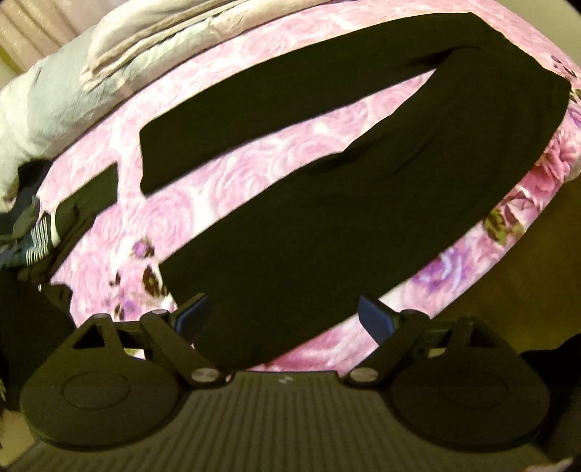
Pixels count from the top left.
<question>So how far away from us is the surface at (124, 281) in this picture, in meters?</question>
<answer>It's roughly 0.392 meters from the lens.</answer>
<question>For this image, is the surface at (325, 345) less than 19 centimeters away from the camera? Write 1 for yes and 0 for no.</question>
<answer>0</answer>
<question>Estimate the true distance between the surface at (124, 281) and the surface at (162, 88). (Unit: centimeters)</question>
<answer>Somewhere around 47.2 centimeters.</answer>
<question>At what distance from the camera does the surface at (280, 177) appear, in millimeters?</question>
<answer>Estimated at 396 millimeters.</answer>
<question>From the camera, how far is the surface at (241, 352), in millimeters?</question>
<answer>Approximately 321 millimeters.</answer>
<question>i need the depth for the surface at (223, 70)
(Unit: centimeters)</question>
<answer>51.6 centimeters from the camera.</answer>
